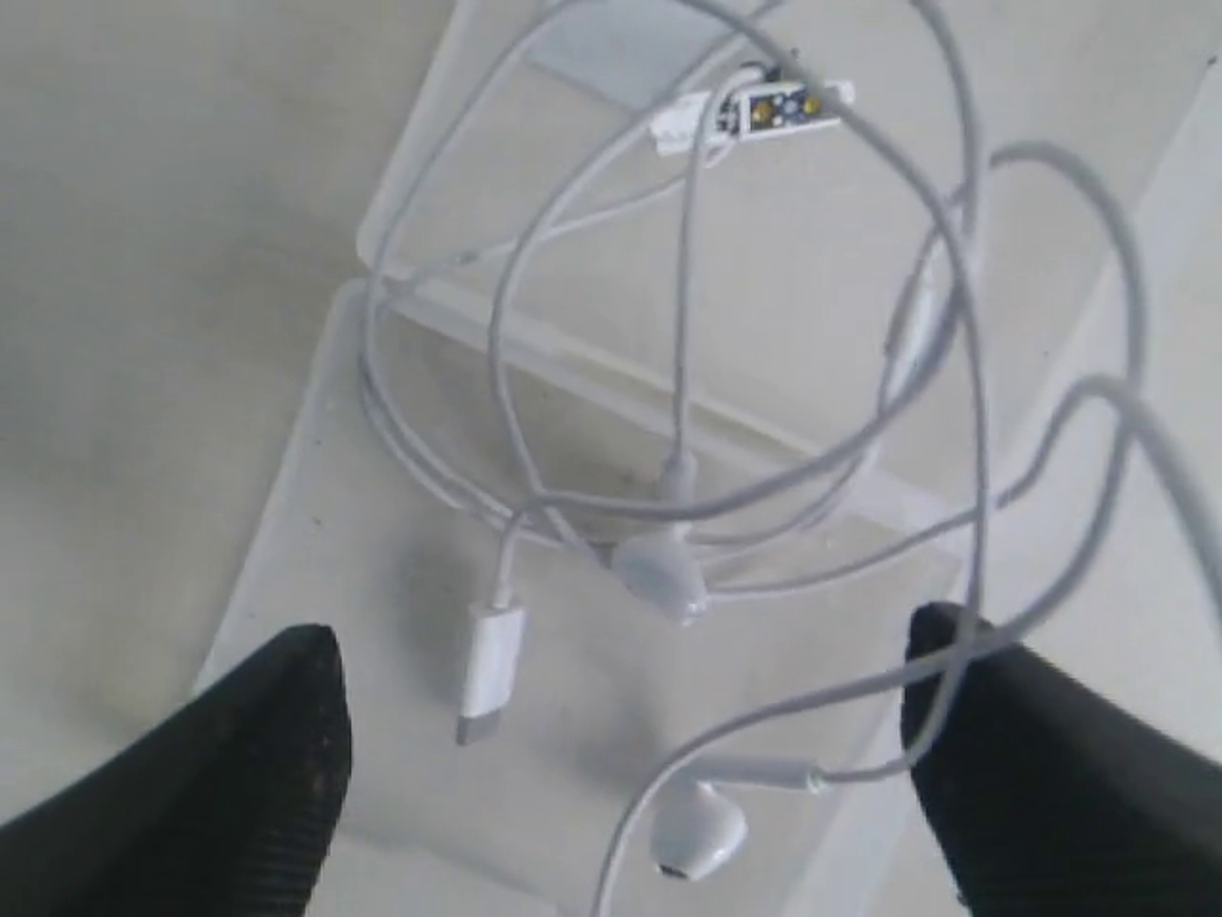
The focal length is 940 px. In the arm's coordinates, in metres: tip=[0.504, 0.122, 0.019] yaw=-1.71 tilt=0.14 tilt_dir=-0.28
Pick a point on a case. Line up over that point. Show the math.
Case: at (308, 574)
Where the gripper would land: (609, 576)
Offset right in the picture ≈ -0.049 m
Offset up in the picture ≈ -0.001 m
Picture right, in the arm's axes = (cos(yaw), sin(yaw)) = (cos(-1.71), sin(-1.71)) = (-0.139, -0.990)
Picture up, in the arm's axes = (-sin(yaw), cos(yaw)) = (0.990, -0.139)
Move = offset right * picture right + offset up * picture up = -0.049 * (-0.139, -0.990) + (-0.001) * (0.990, -0.139) = (0.006, 0.049) m
New position = tip + move = (0.504, 0.122) + (0.006, 0.049) = (0.510, 0.171) m
Length of the move = sqrt(0.006^2 + 0.049^2) = 0.049 m
Lined up before the move (within 0.02 m)? 0.049 >= 0.02, so no
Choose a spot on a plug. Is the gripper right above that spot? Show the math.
Plug: at (487, 673)
Where the gripper would land: (609, 576)
Offset right in the picture ≈ -0.020 m
Offset up in the picture ≈ -0.018 m
Picture right, in the arm's axes = (cos(yaw), sin(yaw)) = (cos(-1.71), sin(-1.71)) = (-0.139, -0.990)
Picture up, in the arm's axes = (-sin(yaw), cos(yaw)) = (0.990, -0.139)
Move = offset right * picture right + offset up * picture up = -0.020 * (-0.139, -0.990) + (-0.018) * (0.990, -0.139) = (-0.015, 0.022) m
New position = tip + move = (0.504, 0.122) + (-0.015, 0.022) = (0.489, 0.144) m
Length of the move = sqrt((-0.015)^2 + 0.022^2) = 0.027 m
Lined up (within 0.02 m)? 0.027 >= 0.02, so no
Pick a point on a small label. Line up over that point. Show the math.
Small label: at (764, 113)
Where the gripper would land: (609, 576)
Offset right in the picture ≈ 0.022 m
Offset up in the picture ≈ 0.074 m
Picture right, in the arm's axes = (cos(yaw), sin(yaw)) = (cos(-1.71), sin(-1.71)) = (-0.139, -0.990)
Picture up, in the arm's axes = (-sin(yaw), cos(yaw)) = (0.990, -0.139)
Move = offset right * picture right + offset up * picture up = 0.022 * (-0.139, -0.990) + 0.074 * (0.990, -0.139) = (0.070, -0.032) m
New position = tip + move = (0.504, 0.122) + (0.070, -0.032) = (0.574, 0.090) m
Length of the move = sqrt(0.070^2 + (-0.032)^2) = 0.077 m
Lined up before the move (within 0.02 m)? 0.077 >= 0.02, so no
